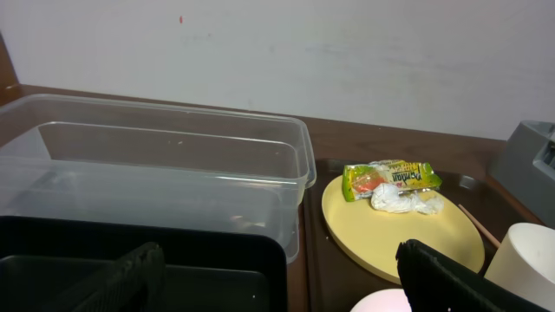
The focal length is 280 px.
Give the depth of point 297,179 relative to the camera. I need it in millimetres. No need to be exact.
256 mm
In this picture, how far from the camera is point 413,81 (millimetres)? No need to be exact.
566 mm
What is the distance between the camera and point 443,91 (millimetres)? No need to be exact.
575 mm
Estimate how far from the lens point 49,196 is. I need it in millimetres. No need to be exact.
252 mm
